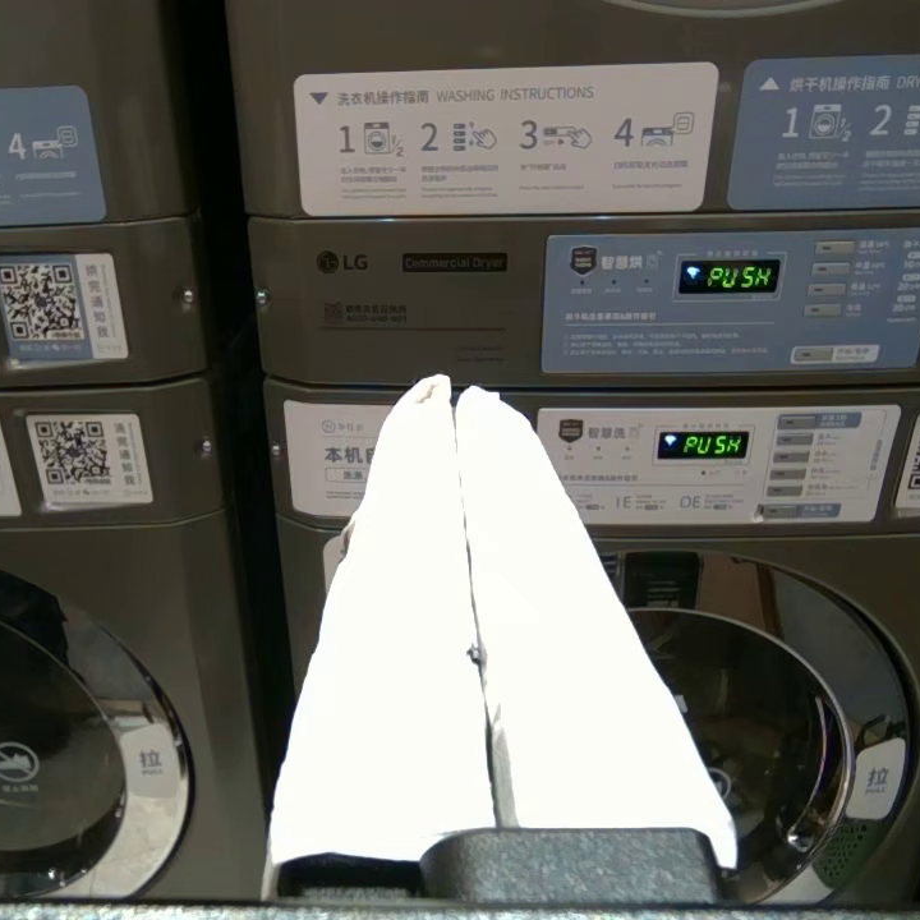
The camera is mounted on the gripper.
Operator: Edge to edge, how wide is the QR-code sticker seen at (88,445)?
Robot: 9.4 centimeters.
